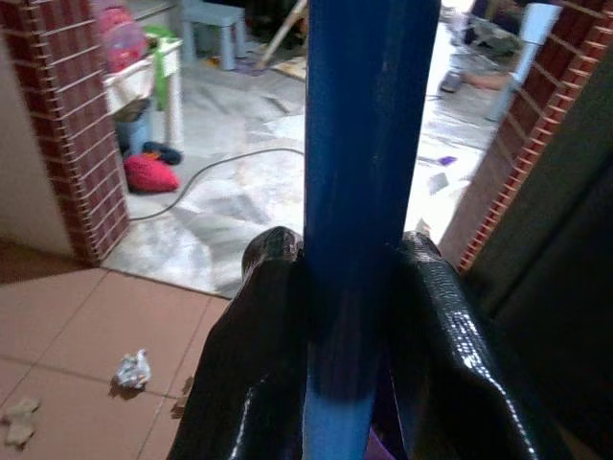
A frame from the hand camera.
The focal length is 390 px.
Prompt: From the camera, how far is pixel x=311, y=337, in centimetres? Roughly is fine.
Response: 9

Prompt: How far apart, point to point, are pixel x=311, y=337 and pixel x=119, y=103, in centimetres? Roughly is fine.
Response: 113

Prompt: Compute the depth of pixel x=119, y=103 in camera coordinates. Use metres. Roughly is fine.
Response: 1.03

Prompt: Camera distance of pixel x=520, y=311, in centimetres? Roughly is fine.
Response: 87

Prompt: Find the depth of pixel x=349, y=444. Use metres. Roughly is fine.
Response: 0.11

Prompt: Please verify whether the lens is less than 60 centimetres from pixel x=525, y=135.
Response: No.

